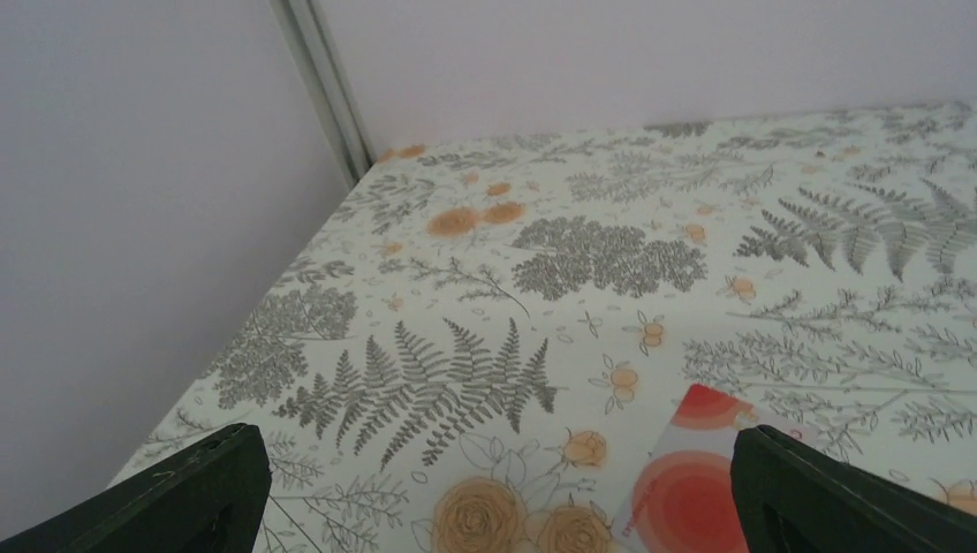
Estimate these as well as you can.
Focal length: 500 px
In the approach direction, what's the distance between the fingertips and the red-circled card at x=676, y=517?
roughly 6.5 centimeters

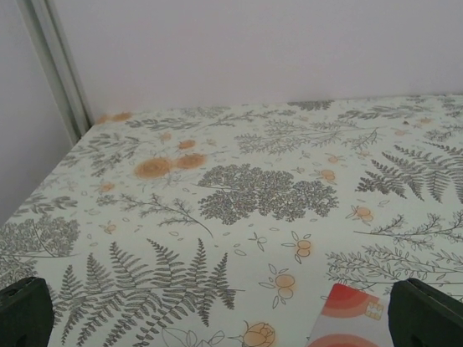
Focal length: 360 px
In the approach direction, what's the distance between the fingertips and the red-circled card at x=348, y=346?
roughly 7.0 centimeters

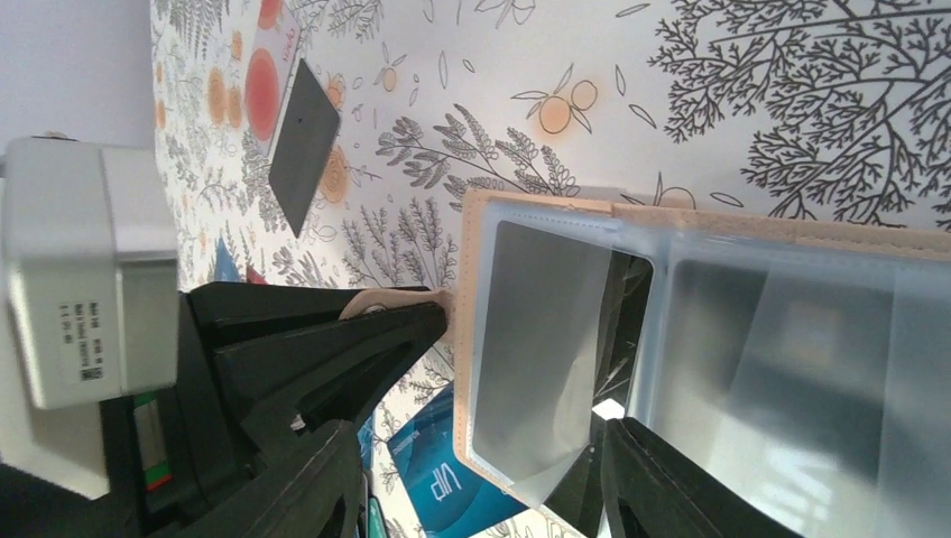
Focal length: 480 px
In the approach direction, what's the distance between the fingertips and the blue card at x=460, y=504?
roughly 6.6 centimeters

